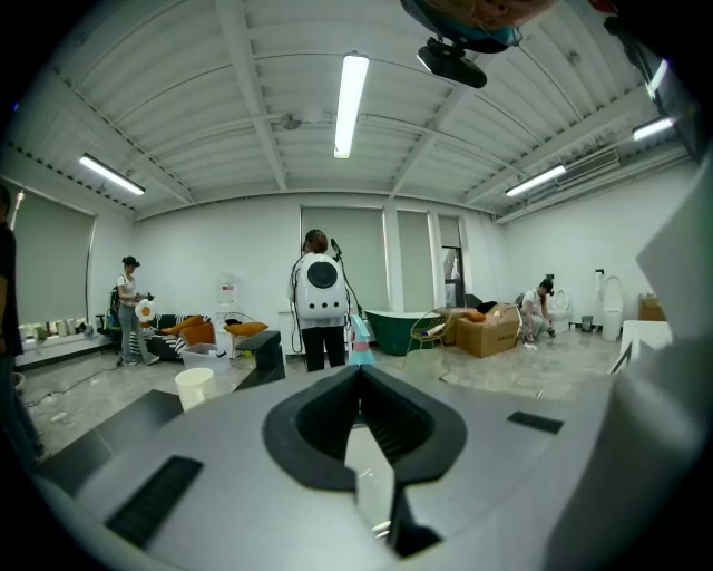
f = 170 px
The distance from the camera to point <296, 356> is 221 cm.
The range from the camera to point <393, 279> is 290 cm.
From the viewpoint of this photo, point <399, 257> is 294 cm away.
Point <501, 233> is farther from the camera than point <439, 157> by 141 cm.
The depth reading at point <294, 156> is 189 cm.
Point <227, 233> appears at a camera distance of 238 cm.
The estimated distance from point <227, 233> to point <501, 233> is 590 cm.
